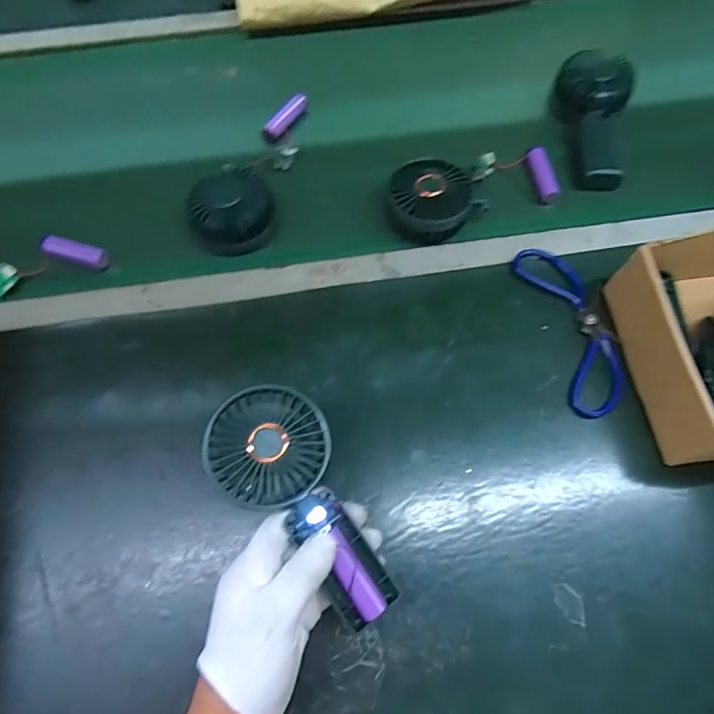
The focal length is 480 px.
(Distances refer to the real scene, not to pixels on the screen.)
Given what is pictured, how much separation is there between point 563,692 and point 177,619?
289 millimetres

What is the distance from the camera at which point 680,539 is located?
37.7cm

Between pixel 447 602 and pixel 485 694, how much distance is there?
2.49 inches

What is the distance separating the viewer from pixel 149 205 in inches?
24.79

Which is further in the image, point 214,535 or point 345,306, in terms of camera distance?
point 345,306

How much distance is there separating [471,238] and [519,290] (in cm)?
8.5

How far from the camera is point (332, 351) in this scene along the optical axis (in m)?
0.44

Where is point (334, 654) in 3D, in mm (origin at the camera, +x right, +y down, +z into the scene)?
(-16, 218, 347)

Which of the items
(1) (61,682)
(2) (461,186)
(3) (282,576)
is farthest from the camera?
(2) (461,186)

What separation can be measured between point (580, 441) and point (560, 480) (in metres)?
0.04

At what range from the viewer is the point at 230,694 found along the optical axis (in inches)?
10.80

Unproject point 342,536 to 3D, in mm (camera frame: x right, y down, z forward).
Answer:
(-10, 129, 341)

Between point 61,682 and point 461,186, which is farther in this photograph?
point 461,186

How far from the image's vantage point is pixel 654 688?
33.9cm

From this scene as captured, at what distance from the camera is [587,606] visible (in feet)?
1.16

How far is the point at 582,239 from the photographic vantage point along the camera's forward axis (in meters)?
0.48

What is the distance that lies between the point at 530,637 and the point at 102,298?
18.74 inches

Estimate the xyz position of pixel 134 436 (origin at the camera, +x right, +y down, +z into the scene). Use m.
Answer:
(-0.193, 0.069, 0.414)

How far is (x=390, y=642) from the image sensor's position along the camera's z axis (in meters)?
0.35

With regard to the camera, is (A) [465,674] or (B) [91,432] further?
(B) [91,432]

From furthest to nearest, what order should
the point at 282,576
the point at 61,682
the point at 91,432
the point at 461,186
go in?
1. the point at 461,186
2. the point at 91,432
3. the point at 61,682
4. the point at 282,576

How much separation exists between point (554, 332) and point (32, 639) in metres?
0.50

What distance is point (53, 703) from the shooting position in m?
0.34
